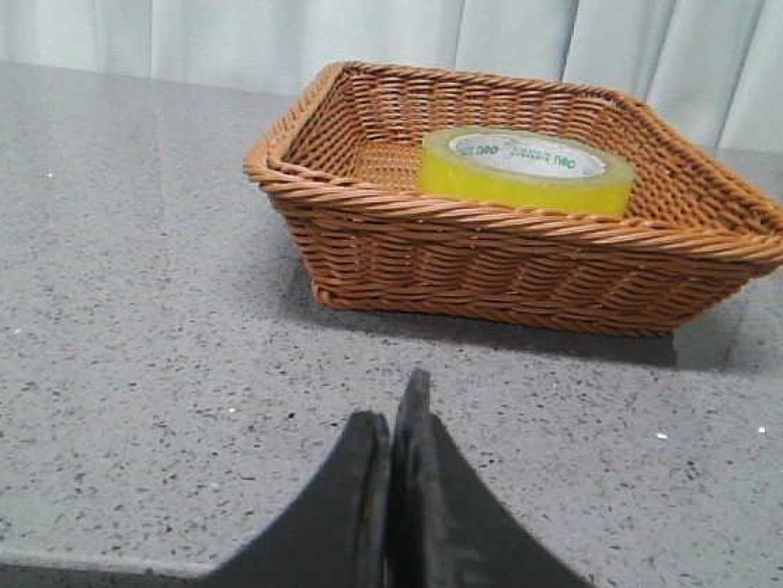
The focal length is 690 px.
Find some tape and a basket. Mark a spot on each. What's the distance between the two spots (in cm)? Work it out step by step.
Tape: pixel (470, 162), depth ≈ 33.3 cm
Basket: pixel (382, 244), depth ≈ 28.3 cm
Difference in the image plane ≈ 6.1 cm
Depth difference = 33.3 − 28.3 = 5.0 cm
Total distance = √(difference in the image plane² + depth difference²) = √(6.1² + 5.0²) = 7.9 cm
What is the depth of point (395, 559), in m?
0.099
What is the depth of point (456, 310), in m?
0.318
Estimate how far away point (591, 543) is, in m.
0.207
